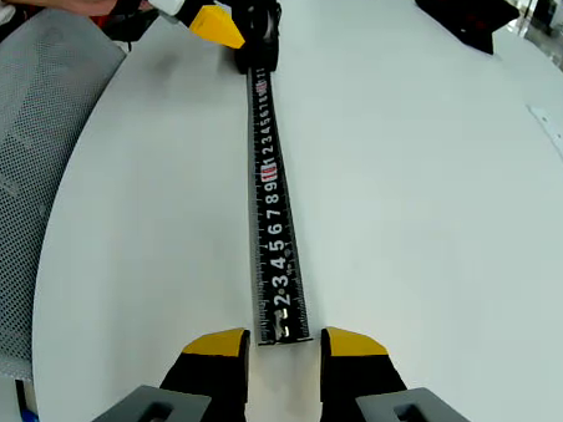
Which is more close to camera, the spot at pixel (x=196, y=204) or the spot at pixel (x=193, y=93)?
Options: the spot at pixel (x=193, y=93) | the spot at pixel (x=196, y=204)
the spot at pixel (x=196, y=204)
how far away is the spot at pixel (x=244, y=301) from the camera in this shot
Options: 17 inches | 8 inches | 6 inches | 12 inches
6 inches
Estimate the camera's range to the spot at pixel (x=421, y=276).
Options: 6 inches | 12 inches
6 inches
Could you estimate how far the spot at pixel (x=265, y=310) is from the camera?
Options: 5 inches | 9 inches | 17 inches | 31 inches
5 inches
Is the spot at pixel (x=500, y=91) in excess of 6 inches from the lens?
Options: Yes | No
Yes
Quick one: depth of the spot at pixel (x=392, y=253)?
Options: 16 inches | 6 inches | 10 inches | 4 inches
6 inches
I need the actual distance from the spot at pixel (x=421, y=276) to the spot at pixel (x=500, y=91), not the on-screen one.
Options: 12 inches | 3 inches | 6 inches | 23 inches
12 inches
